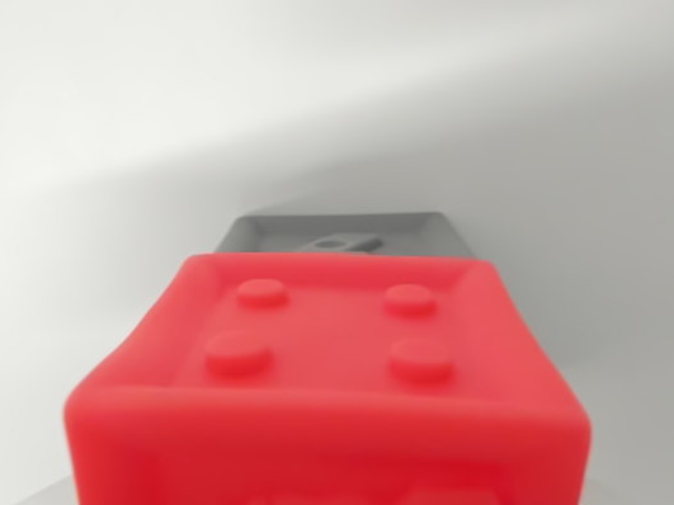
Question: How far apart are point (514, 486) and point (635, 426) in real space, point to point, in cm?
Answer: Looks like 12.7 centimeters.

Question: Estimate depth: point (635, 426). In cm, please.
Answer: It's 17.7 centimeters away.

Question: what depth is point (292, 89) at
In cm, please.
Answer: Roughly 15.5 centimeters from the viewpoint.

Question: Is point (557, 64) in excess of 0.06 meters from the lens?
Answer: Yes

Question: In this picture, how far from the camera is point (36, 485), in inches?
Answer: About 7.3 inches from the camera.

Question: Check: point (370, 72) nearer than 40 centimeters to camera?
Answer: Yes

